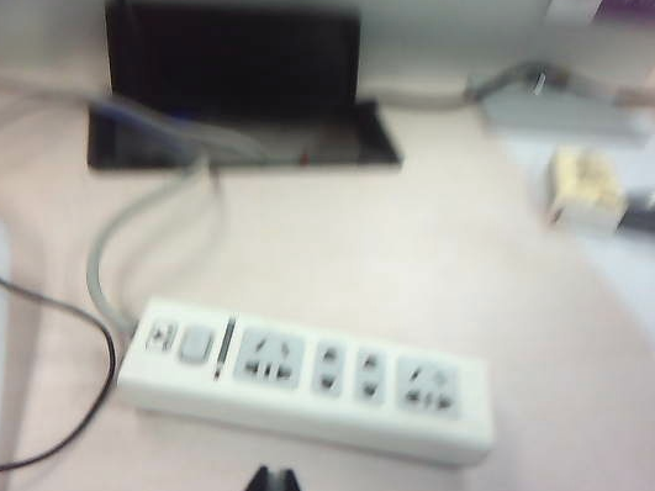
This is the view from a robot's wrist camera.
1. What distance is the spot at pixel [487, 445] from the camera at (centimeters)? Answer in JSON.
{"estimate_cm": 28.6}
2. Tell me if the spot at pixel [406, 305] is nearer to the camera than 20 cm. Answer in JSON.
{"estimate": false}
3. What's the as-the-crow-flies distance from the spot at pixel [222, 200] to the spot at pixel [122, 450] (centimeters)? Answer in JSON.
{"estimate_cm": 20.3}
